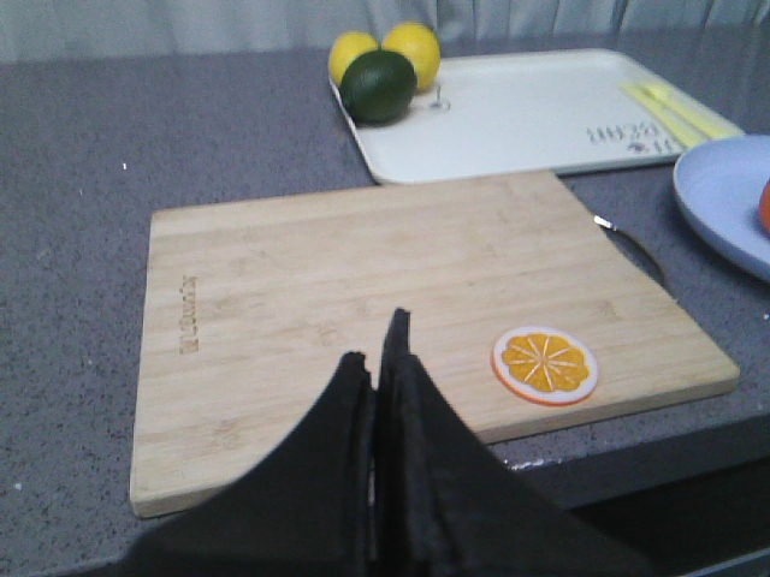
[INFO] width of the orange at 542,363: 5.8 centimetres
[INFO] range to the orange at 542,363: 33.0 centimetres
